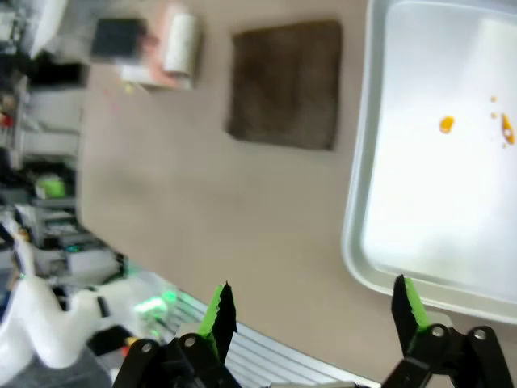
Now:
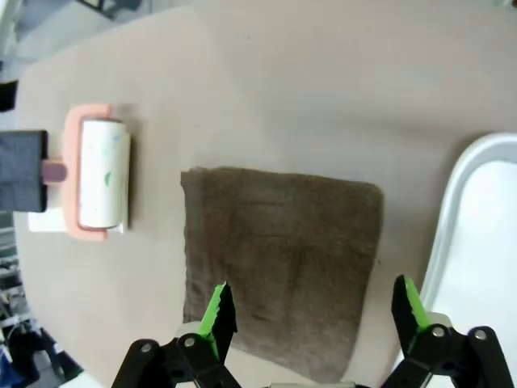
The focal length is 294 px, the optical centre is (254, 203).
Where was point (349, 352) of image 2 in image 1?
[335, 117]
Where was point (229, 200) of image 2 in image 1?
[261, 43]
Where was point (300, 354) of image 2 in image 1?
[303, 124]
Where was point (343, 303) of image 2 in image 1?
[326, 78]
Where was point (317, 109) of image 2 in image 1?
out of view
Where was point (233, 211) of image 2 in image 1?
[263, 47]
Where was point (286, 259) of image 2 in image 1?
[292, 63]
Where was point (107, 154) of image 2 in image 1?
[189, 32]
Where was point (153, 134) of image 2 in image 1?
[217, 27]
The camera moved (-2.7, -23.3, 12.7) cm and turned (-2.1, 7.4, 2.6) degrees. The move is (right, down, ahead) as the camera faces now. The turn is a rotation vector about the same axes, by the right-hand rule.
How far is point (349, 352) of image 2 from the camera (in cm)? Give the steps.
In image 1: (335, 117)
Lens distortion: too large to triangulate
Estimated depth ≈ 20.3 cm
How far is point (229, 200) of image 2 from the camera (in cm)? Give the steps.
In image 1: (261, 43)
Lens distortion: too large to triangulate
Estimated depth ≈ 23.1 cm
